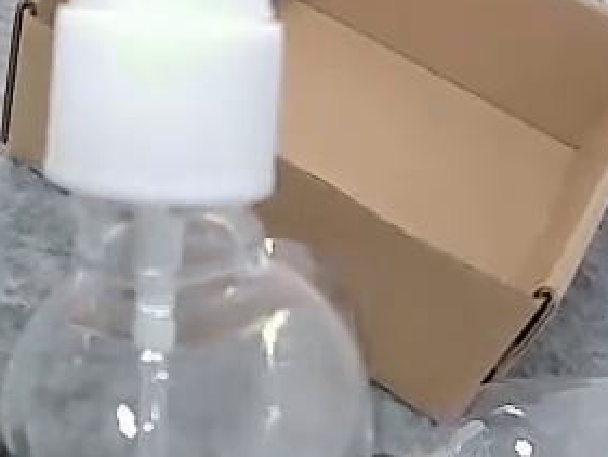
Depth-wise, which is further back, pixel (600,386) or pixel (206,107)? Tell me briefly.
Pixel (600,386).
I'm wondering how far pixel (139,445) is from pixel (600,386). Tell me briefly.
Roughly 7.8 inches.
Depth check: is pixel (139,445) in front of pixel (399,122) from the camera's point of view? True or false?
true
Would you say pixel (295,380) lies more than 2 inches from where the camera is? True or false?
true
